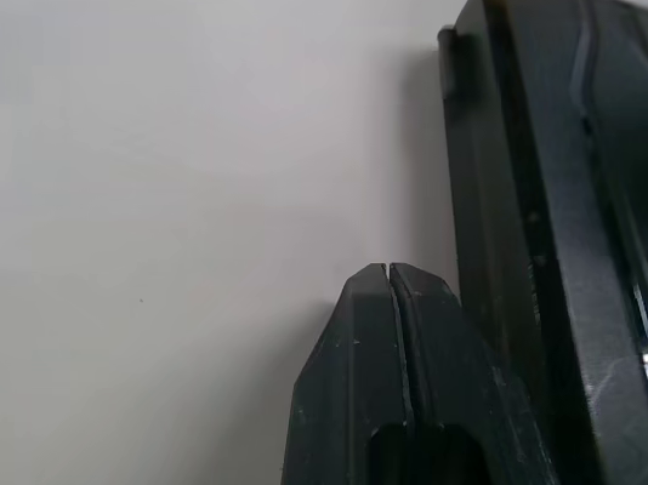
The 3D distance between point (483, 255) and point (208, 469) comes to 7 centimeters.
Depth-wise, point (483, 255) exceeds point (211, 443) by 2 centimeters.
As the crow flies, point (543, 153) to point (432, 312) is 5 centimeters.
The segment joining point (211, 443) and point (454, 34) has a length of 12 centimeters.
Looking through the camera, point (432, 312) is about 7 centimeters away.
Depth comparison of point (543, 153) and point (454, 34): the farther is point (454, 34).
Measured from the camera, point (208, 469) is 8 centimeters away.
